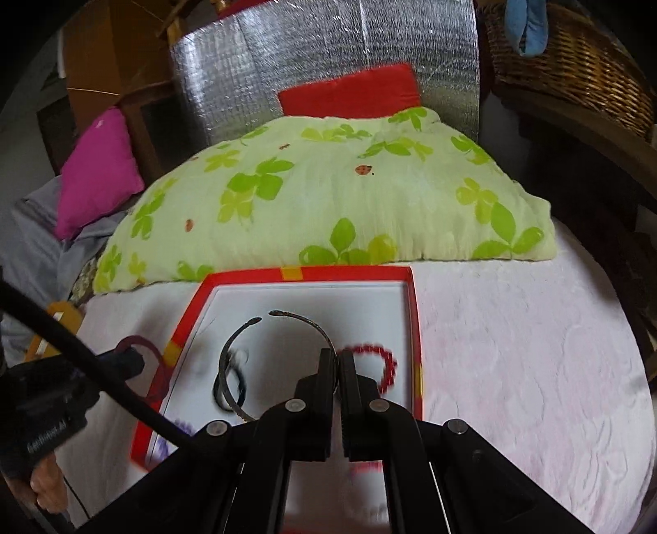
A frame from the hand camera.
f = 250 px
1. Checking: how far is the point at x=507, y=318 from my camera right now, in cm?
That's 24 centimeters.
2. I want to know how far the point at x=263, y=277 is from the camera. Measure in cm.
About 31 centimeters.
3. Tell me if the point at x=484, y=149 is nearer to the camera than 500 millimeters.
Nope
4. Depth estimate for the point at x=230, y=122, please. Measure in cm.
About 70 centimeters.
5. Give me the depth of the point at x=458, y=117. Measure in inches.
22 inches, roughly.
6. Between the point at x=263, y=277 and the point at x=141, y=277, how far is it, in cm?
About 26 centimeters.
